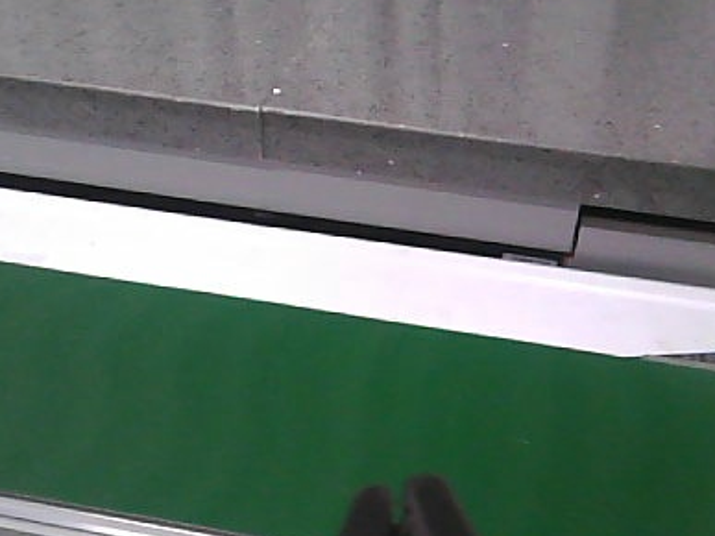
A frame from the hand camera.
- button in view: N.
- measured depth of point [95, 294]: 49.2 cm.
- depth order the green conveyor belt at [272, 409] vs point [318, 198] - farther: Point [318, 198].
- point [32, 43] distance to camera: 70.0 cm.
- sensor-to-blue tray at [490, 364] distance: Not in view.
